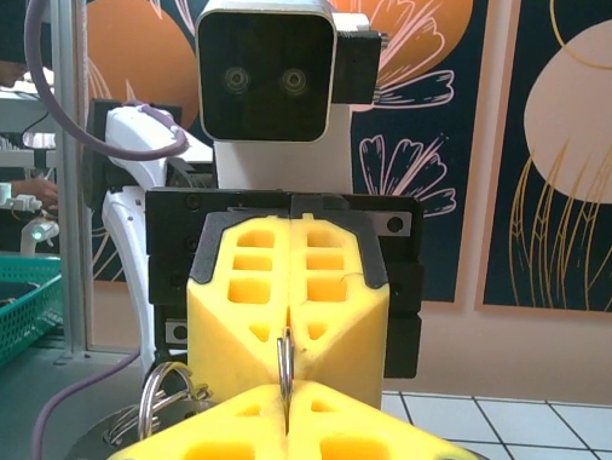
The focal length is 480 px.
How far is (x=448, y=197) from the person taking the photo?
0.71 metres

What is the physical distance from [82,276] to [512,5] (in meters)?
0.73

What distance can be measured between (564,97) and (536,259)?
232 millimetres

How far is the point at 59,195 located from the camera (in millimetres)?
682

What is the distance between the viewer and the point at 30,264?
847 mm

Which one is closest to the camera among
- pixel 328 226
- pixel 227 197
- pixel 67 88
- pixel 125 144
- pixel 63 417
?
pixel 328 226

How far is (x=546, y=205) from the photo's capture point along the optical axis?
71.0 cm

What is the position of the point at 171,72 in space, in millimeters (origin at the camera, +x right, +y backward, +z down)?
(-194, -674, -226)

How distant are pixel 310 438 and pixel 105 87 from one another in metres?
0.71

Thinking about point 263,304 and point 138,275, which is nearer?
point 263,304

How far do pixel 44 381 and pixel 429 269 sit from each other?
1.880 ft

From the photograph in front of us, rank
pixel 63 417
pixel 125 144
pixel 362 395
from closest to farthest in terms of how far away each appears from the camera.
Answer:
pixel 362 395 < pixel 125 144 < pixel 63 417

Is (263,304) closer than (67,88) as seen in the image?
Yes

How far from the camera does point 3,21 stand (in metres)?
0.74

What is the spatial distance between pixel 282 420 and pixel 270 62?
0.367 feet

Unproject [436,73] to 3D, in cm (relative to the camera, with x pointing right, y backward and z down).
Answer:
(18.0, -67.5, -21.7)

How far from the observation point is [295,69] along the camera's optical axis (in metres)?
0.15

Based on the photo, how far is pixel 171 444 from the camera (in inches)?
2.64

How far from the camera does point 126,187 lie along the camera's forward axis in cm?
47.8

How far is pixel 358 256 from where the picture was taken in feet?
0.43

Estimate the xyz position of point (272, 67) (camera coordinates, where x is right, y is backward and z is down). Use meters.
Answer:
(-0.011, -0.150, -0.051)

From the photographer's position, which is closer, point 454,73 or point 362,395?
point 362,395

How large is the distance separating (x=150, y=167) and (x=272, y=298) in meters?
0.29
